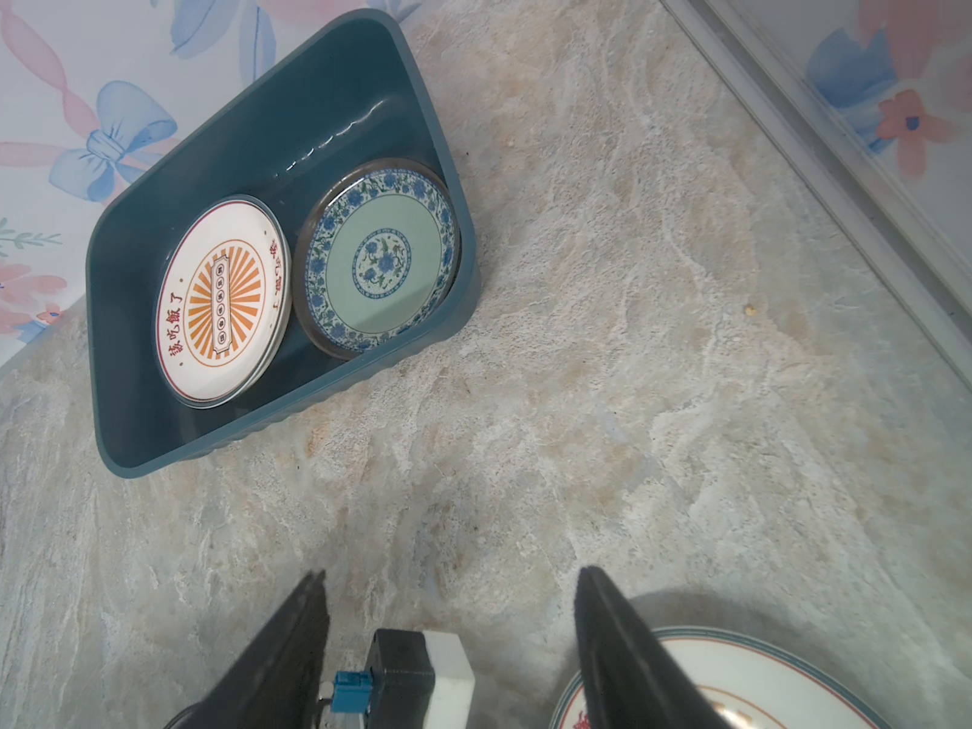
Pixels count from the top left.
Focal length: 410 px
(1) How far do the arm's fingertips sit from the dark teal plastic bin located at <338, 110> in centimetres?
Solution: 37.7 centimetres
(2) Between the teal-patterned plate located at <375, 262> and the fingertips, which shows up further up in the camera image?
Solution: The teal-patterned plate located at <375, 262>
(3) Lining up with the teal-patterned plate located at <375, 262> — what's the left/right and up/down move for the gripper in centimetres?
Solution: Left: 4.7 centimetres; up: 0.9 centimetres
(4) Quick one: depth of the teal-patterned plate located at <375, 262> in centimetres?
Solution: 32.5 centimetres
